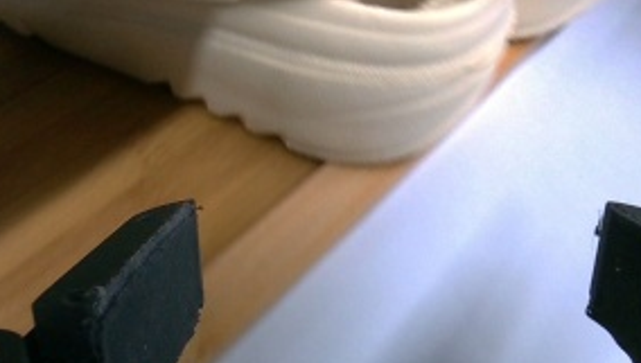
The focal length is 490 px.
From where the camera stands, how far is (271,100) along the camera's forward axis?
154mm

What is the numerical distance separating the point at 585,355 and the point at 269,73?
0.12 metres

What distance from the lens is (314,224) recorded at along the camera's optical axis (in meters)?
0.15

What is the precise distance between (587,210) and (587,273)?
2.4cm

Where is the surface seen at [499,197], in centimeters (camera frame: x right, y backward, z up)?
(6.2, -16.5, -0.5)

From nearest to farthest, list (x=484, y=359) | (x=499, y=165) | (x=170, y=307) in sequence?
(x=170, y=307) < (x=484, y=359) < (x=499, y=165)

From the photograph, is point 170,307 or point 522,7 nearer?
point 170,307

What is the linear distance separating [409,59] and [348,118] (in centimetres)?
2.6

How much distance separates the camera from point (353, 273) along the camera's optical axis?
0.491 ft

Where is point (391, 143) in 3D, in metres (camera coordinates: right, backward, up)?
(0.023, -0.156, 0.012)

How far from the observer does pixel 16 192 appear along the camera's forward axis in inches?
6.35

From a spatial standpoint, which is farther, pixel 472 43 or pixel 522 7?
pixel 522 7

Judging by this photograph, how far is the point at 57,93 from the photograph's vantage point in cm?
18.6

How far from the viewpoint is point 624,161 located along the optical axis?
0.17 meters

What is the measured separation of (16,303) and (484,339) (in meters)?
0.13

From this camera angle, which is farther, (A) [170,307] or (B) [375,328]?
(B) [375,328]

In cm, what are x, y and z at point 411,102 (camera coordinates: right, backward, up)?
(2.7, -14.3, 2.3)

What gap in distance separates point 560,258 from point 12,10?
214mm

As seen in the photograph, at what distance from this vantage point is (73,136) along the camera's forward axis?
0.17 meters

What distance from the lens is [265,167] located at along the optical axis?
0.549ft

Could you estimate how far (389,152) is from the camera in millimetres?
160

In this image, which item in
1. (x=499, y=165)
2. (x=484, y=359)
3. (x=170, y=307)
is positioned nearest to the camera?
(x=170, y=307)

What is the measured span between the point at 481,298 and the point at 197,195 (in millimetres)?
95
